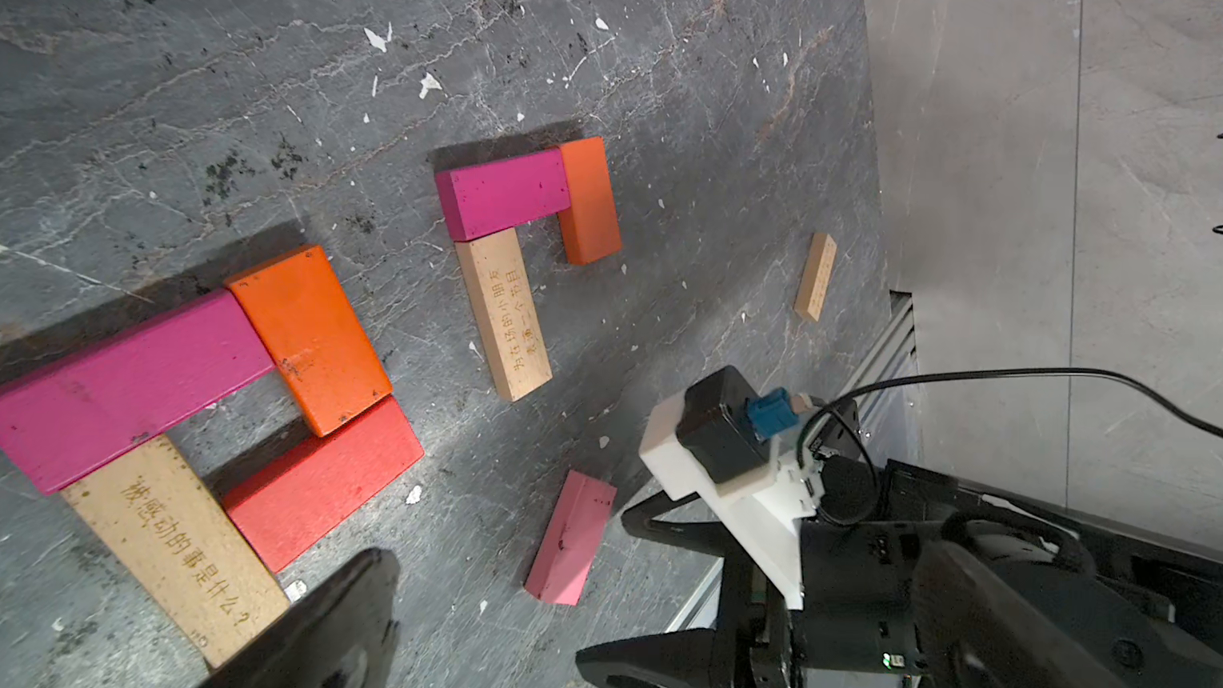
What would a ruler say the magenta brick at (503, 194) is, lengthwise (inches)? Just the number.
2.3

How long is the orange brick at (289, 294) in actual size (inches)? Just the number.
2.3

